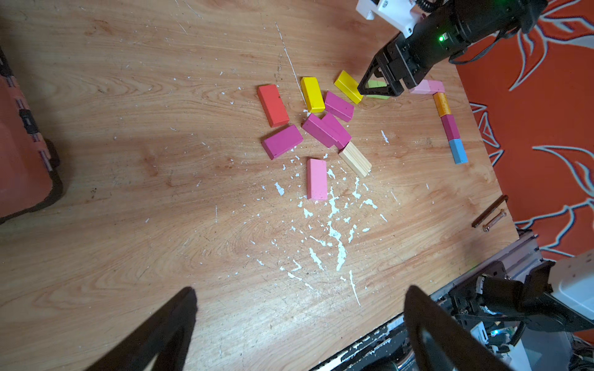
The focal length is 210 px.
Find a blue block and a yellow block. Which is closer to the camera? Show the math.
Blue block: at (456, 147), depth ~ 49.5 cm
Yellow block: at (345, 83), depth ~ 39.5 cm
Compare the depths: 39.5 < 49.5
Closer to the camera: yellow block
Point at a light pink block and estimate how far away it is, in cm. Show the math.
Location: (316, 165)
Opposite edges: (316, 159), (317, 200)
Size in the image = sqrt((317 - 316)**2 + (200 - 159)**2) = 41 px
Actual size ~ 6.1 cm
Distance from the camera = focal length * actual size / size in the image = 210 * 6.1 / 41 = 31.2 cm
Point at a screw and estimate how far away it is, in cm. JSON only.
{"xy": [502, 214], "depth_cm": 52.7}
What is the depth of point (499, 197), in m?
0.546
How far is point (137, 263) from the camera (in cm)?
22.5
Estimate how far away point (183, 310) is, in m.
0.086
